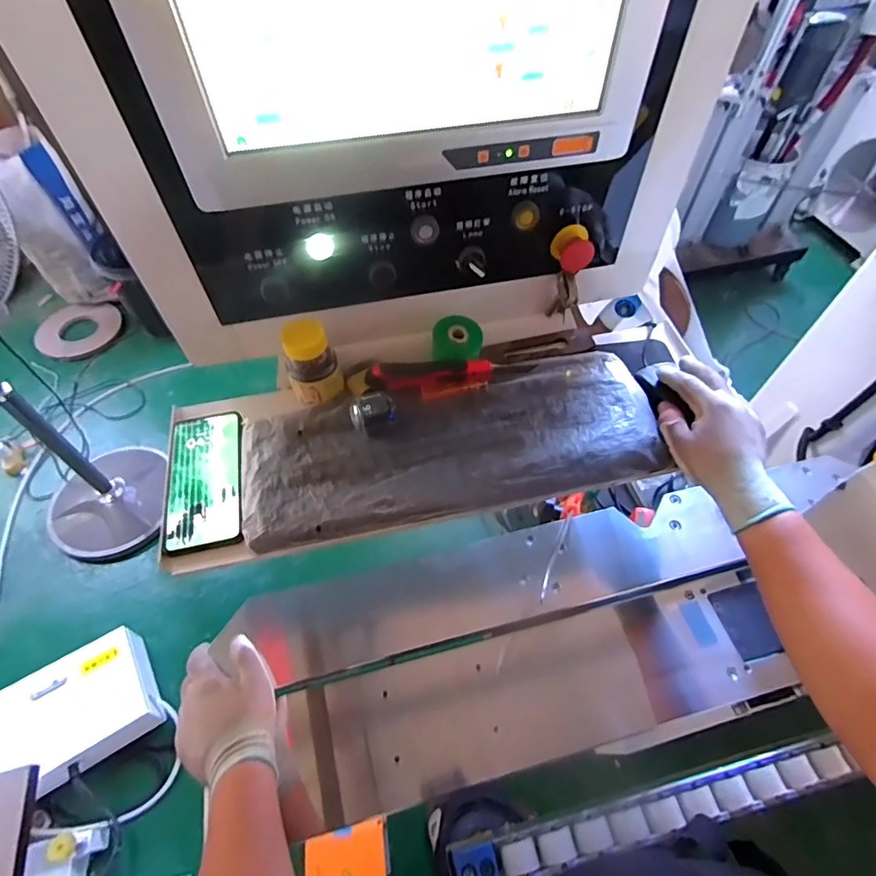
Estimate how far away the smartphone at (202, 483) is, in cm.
53.6
